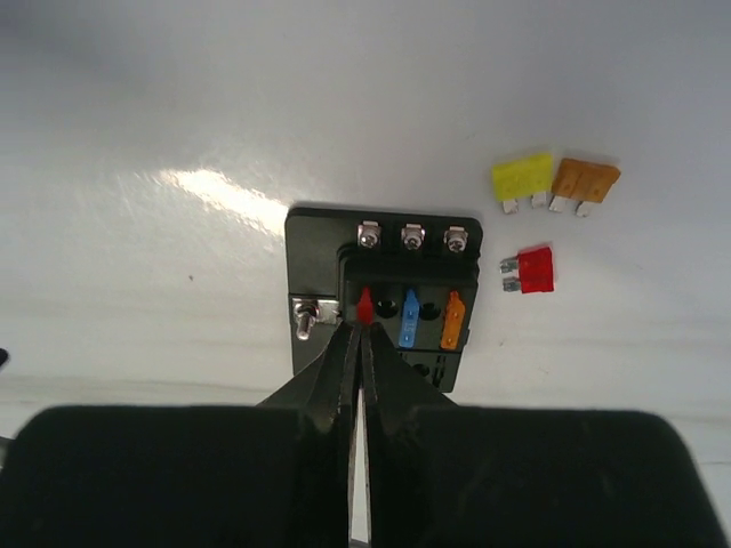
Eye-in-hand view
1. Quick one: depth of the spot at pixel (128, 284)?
0.181 metres
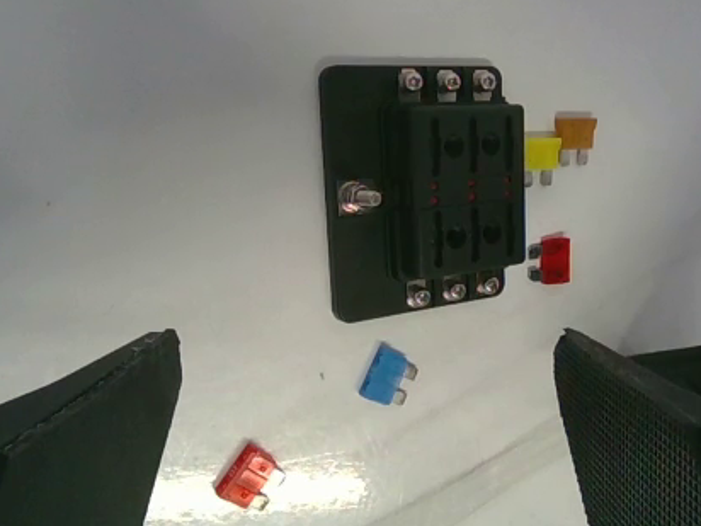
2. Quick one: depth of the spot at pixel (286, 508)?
0.232 metres
